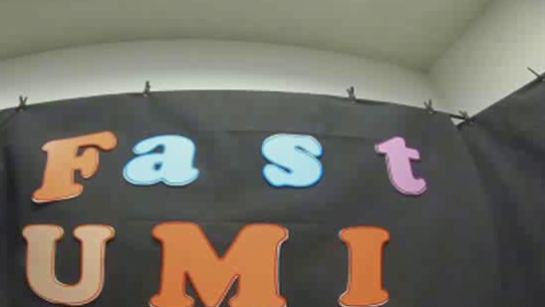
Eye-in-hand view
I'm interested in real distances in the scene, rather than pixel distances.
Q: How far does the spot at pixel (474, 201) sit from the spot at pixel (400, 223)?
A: As the crow flies, the spot at pixel (400, 223) to the spot at pixel (474, 201) is 281 mm.
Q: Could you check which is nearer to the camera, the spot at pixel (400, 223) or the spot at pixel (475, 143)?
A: For the spot at pixel (400, 223) versus the spot at pixel (475, 143), closer to the camera is the spot at pixel (400, 223).
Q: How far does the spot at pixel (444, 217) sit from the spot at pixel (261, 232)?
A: The Euclidean distance from the spot at pixel (261, 232) to the spot at pixel (444, 217) measures 524 mm.
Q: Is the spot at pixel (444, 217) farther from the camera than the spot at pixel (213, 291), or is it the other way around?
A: Between the spot at pixel (213, 291) and the spot at pixel (444, 217), the one that lies farther from the camera is the spot at pixel (444, 217).
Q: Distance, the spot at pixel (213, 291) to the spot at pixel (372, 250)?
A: The spot at pixel (213, 291) and the spot at pixel (372, 250) sit about 404 mm from each other.
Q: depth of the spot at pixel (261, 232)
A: Relative to the camera, the spot at pixel (261, 232) sits at a depth of 721 mm.
